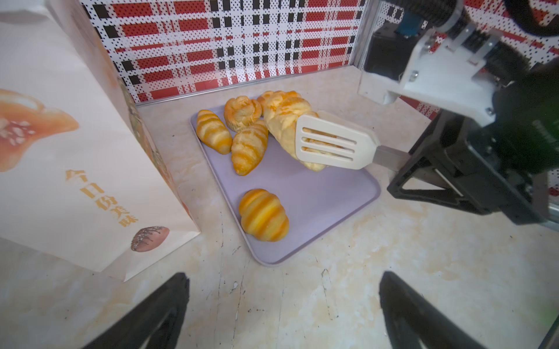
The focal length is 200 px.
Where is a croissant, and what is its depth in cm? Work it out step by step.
Position in the image: (212, 132)
Opposite edges: (202, 142), (223, 124)
Size in the image = √((223 − 202)² + (142 − 124)²) = 28 px
True size ≈ 5.5 cm
Depth = focal length × true size ÷ size in the image = 200 × 5.5 ÷ 28 = 39.3 cm
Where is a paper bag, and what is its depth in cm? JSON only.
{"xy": [90, 205], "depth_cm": 17.2}
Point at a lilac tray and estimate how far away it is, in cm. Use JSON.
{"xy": [321, 198], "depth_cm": 36.1}
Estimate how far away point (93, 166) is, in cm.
15.5
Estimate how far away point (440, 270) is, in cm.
30.2
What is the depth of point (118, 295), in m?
0.250
